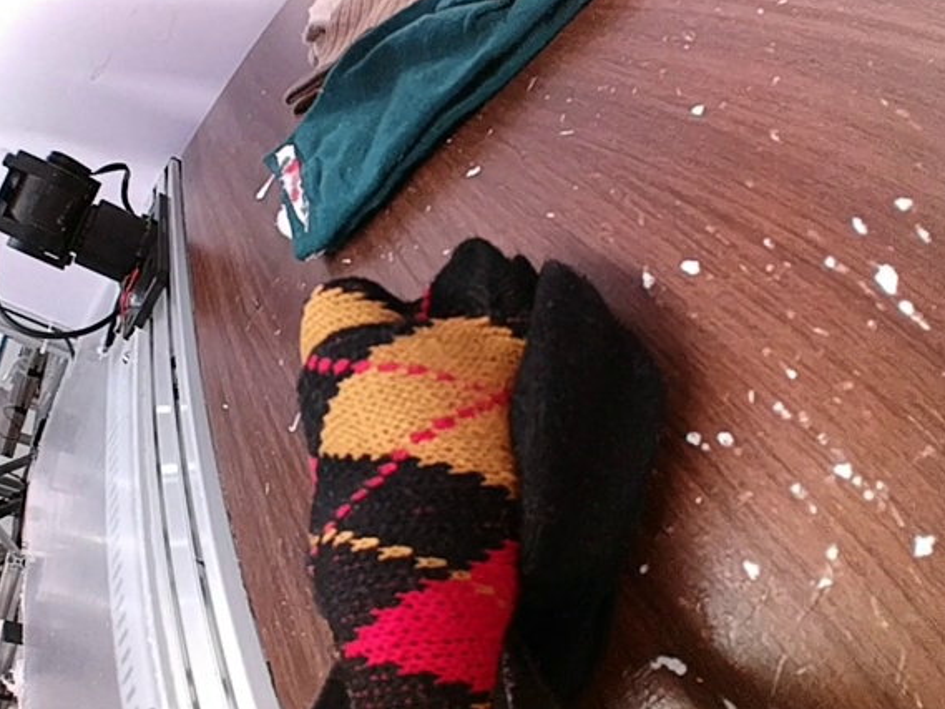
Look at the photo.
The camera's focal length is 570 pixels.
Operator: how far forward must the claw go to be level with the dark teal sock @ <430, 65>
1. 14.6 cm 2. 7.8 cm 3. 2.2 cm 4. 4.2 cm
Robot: 1
